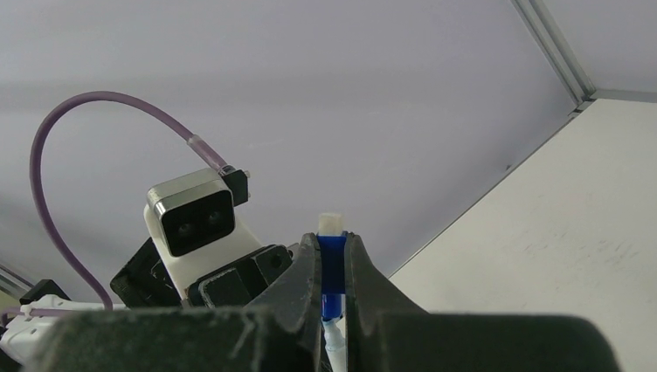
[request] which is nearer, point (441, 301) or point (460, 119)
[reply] point (441, 301)
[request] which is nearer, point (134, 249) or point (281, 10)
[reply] point (281, 10)
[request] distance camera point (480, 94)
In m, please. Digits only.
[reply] 0.697
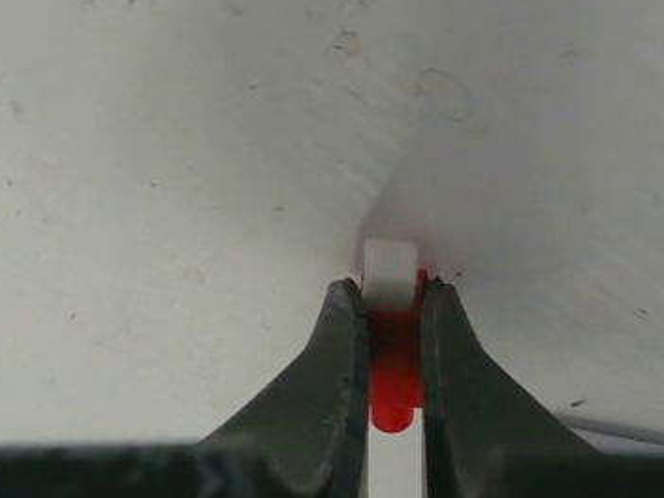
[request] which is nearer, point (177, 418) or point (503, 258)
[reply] point (503, 258)
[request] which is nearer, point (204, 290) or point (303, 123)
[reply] point (303, 123)
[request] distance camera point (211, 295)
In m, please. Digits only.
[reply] 0.182
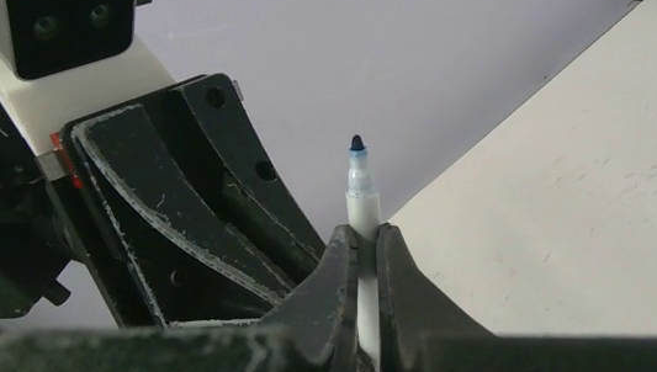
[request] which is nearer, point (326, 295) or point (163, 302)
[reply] point (326, 295)
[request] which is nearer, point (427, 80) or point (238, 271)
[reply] point (238, 271)
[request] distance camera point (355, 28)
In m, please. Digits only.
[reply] 0.679
